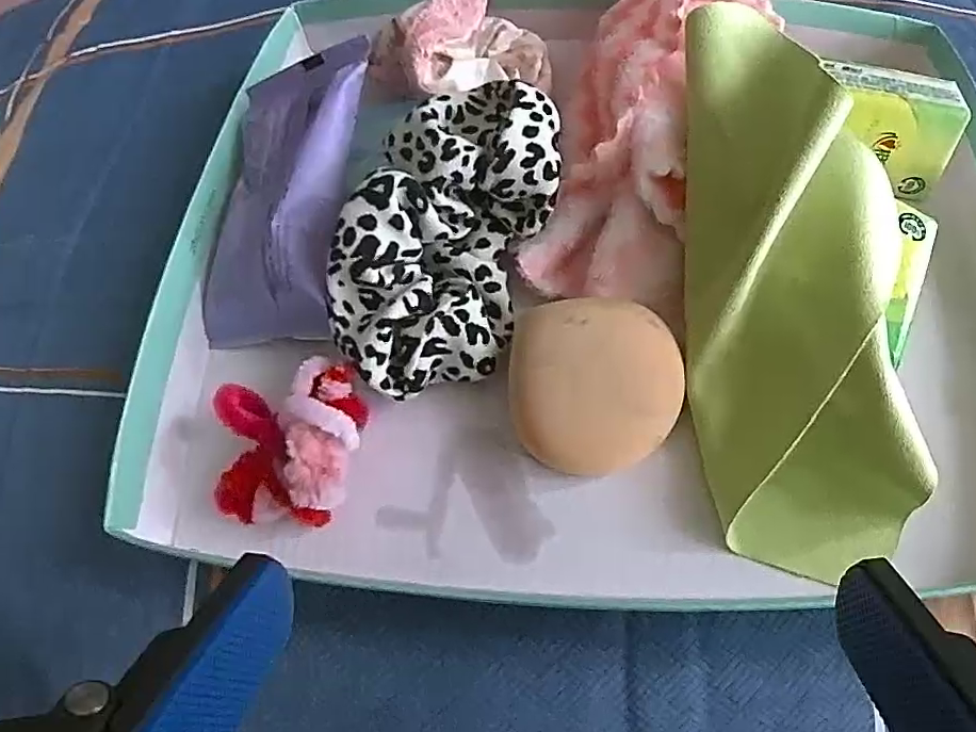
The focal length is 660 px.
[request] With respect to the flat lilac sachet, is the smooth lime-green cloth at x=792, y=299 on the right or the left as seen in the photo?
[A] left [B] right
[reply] B
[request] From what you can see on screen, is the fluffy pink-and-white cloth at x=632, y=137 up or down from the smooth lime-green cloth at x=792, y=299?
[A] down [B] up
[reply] B
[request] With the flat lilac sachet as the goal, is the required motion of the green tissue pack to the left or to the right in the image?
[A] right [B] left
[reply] B
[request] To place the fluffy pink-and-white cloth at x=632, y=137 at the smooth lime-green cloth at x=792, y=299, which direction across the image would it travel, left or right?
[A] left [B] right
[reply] B
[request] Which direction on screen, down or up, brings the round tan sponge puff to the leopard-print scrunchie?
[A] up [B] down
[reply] A
